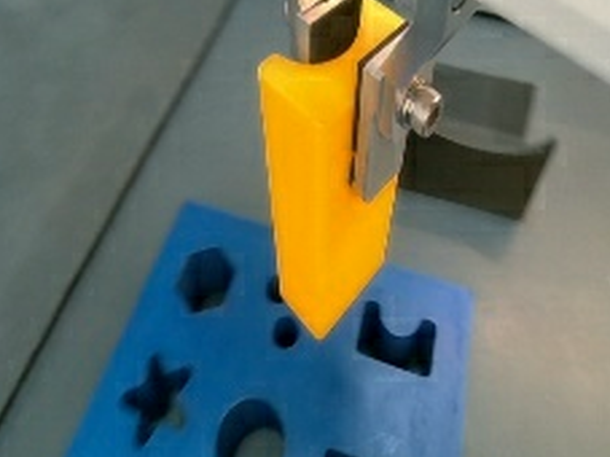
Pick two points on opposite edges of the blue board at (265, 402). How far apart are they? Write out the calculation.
Real size: about 23.3 cm
Endpoints: (99, 389), (463, 418)
Size in the image = sqrt((463 - 99)^2 + (418 - 389)^2) = 365 px
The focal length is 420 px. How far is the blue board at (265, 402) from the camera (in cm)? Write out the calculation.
Distance from the camera = focal length * real size / size in the image = 420 * 23.3 / 365 = 26.8 cm
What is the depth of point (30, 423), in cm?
31.3
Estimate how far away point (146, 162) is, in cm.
42.6
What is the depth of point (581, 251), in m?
0.369
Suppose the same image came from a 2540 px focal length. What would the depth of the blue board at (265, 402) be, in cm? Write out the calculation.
Distance from the camera = focal length * real size / size in the image = 2540 * 23.3 / 365 = 162.1 cm
